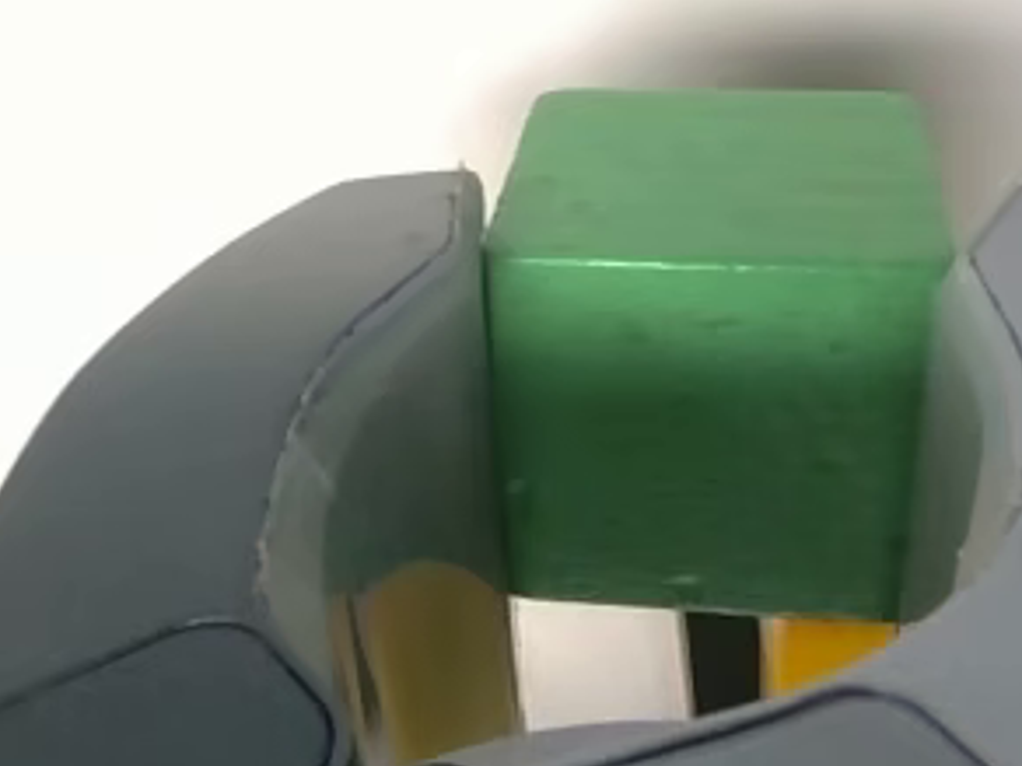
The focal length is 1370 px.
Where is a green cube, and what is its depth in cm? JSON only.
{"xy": [715, 260], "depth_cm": 10.8}
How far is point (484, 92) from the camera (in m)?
0.247
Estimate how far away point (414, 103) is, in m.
0.250
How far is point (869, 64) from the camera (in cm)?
23.7
